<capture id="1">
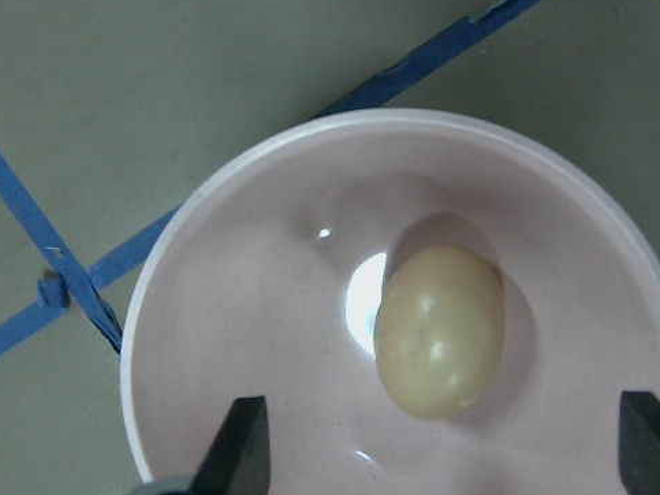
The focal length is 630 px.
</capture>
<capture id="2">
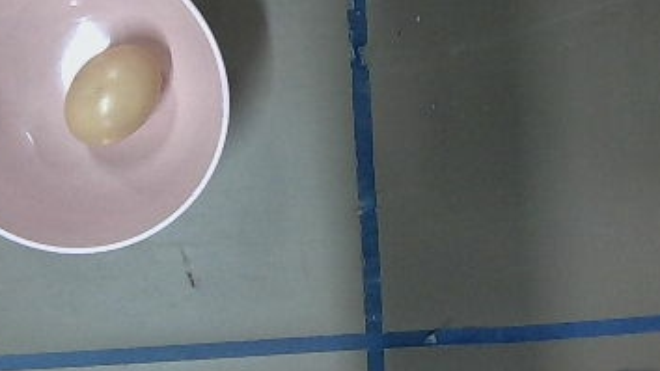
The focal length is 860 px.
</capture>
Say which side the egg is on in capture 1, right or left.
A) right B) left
A) right
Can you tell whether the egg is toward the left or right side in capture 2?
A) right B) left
B) left
